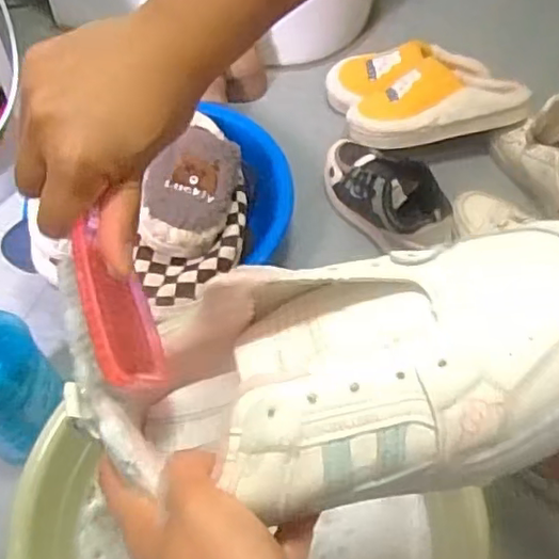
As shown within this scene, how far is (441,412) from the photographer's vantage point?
0.265 m

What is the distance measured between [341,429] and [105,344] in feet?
0.362

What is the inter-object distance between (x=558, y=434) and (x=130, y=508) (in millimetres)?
181

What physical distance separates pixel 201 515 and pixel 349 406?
0.071 metres

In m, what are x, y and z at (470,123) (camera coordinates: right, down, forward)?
(0.261, -0.215, 0.912)

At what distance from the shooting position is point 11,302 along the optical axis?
88.0 cm

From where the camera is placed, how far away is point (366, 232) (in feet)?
3.005

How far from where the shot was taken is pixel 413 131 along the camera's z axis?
911mm

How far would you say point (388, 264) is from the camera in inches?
11.51

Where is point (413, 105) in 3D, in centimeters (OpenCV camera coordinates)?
(18.2, -23.9, 90.6)

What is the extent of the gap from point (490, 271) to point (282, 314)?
98 millimetres

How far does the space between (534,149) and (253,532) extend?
768 mm

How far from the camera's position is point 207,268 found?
2.418 ft

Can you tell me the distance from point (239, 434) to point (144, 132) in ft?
0.486

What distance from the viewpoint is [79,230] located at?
31.9 centimetres

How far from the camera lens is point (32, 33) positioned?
1.187 metres

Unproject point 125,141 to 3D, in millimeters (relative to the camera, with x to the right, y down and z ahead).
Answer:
(-73, -66, 312)

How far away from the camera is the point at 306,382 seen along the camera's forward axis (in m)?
0.270
